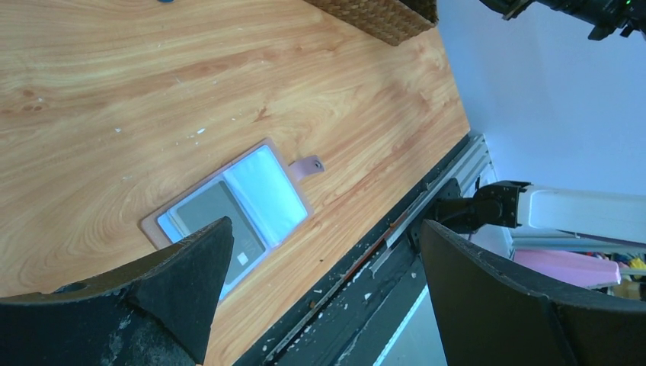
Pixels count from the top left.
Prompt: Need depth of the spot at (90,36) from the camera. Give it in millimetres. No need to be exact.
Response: 262 mm

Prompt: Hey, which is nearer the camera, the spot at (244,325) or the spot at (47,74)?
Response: The spot at (47,74)

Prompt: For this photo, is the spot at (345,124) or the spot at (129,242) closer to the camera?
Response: The spot at (129,242)

